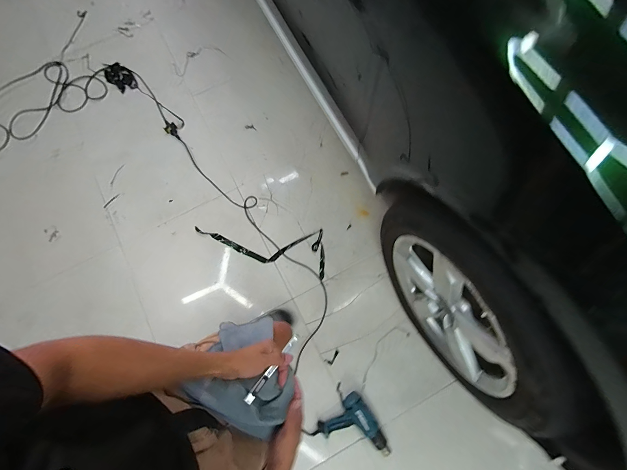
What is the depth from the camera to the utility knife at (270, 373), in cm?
47.9
